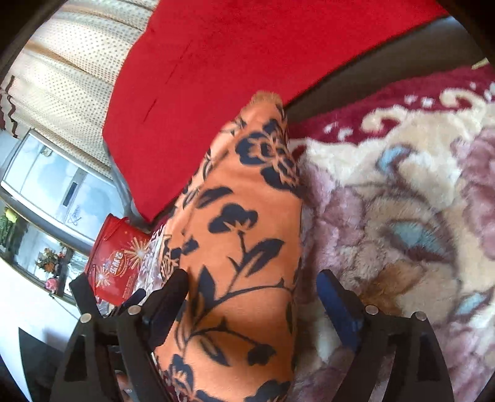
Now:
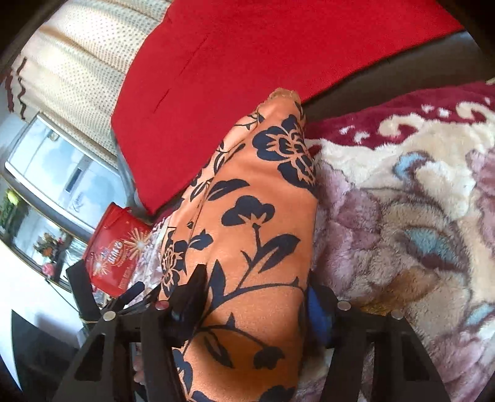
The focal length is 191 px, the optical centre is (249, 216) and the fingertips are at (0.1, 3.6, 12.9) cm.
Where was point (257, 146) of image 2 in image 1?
[239, 152]
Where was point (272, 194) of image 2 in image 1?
[255, 200]
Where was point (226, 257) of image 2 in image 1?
[215, 264]
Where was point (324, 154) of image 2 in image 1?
[309, 154]
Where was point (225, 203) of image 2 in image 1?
[211, 212]
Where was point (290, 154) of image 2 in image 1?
[272, 158]
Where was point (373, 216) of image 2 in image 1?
[357, 212]
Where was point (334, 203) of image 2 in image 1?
[320, 202]
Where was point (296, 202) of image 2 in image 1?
[279, 206]
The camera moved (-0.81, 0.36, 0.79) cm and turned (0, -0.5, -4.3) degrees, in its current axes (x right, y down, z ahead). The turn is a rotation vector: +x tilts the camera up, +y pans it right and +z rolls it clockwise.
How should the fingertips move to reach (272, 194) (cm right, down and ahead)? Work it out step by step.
In image 1: (255, 200)
Lens distortion: small
Corrected for the turn = (255, 200) rotated by (0, 0.5, 4.3) degrees = (258, 201)
Shift in x = 258 - 272 = -14 px
Pixels from centre = 258 - 249 = 9 px
Depth = (focal length * move right - pixels from centre * move ahead) / shift = (191 * (-0.81) - 9 * 0.79) / (-14) = (-154.71 - 7.11) / (-14) = -161.82 / (-14) = 11.6 cm
Right of the camera = (x - centre x) * depth / focal length = (272 - 249) * 11.6 / 191 = 1.4 cm
Down from the camera = (y - centre y) * depth / focal length = (194 - 216) * 11.6 / 191 = -1.3 cm
From the fingertips = (right, down, depth) - fingertips = (1.4, -1.3, 11.6) - (0.1, 3.6, 12.9) = (1.3, -4.9, -1.3) cm
Would the fingertips close on that exact spot? no
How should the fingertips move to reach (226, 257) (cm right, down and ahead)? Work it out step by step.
In image 1: (215, 264)
Lens distortion: small
Corrected for the turn = (215, 264) rotated by (0, 0.5, 4.3) degrees = (213, 261)
Shift in x = 213 - 226 = -13 px
Pixels from centre = 213 - 249 = -36 px
Depth = (focal length * move right - pixels from centre * move ahead) / shift = (191 * (-0.81) - (-36) * 0.79) / (-13) = (-154.71 - (-28.44)) / (-13) = -126.27 / (-13) = 9.7 cm
Right of the camera = (x - centre x) * depth / focal length = (226 - 249) * 9.7 / 191 = -1.2 cm
Down from the camera = (y - centre y) * depth / focal length = (257 - 216) * 9.7 / 191 = 2.1 cm
From the fingertips = (right, down, depth) - fingertips = (-1.2, 2.1, 9.7) - (0.1, 3.6, 12.9) = (-1.3, -1.5, -3.2) cm
Would the fingertips close on that exact spot? no
